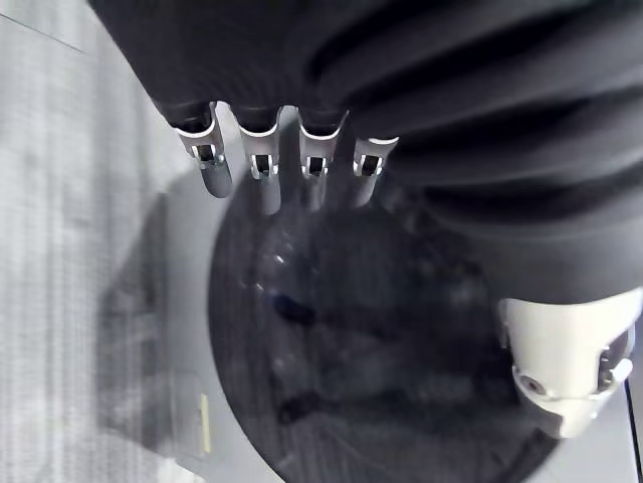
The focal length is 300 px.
more distant of the spot at 379,120 / the spot at 82,163: The spot at 82,163
viewer distance to the spot at 531,337: 17 cm
distance the spot at 617,274 to the spot at 537,269: 3 cm
